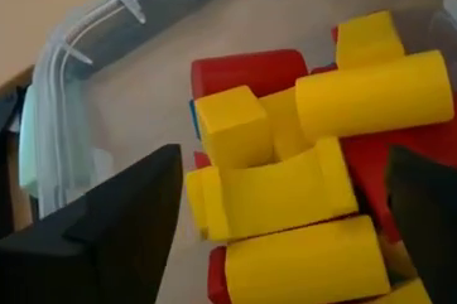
In the direction the fingers point, how far is the red block near (x=268, y=70) ahead of the jaws? Give it in centimeters. A rough figure will do. Write numbers in words. Eleven centimetres
Give me the fingertip distance to the yellow wedge-shaped block near (x=369, y=43). Give it in centimeters. A rough figure will do. Write numbers in words. Ten centimetres
With a tolerance of 5 centimetres, is the gripper pointed at the yellow brick near (x=290, y=144)? (yes/no) Yes
From the tips of the fingers, how far forward along the approach axis is the yellow brick near (x=290, y=144)? Give it in centimeters. A rough figure will do. Write numbers in words. Seven centimetres
